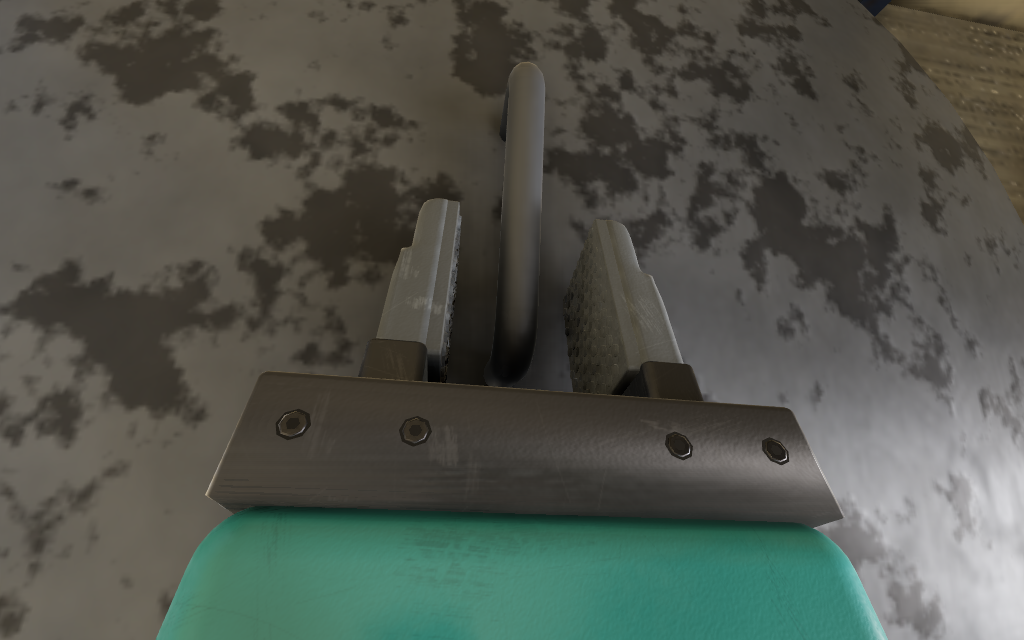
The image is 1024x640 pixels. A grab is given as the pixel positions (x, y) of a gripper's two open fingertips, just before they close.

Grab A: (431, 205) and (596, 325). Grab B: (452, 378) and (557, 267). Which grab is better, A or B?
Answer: A

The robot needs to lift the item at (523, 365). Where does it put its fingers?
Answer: [[463, 236], [559, 245]]

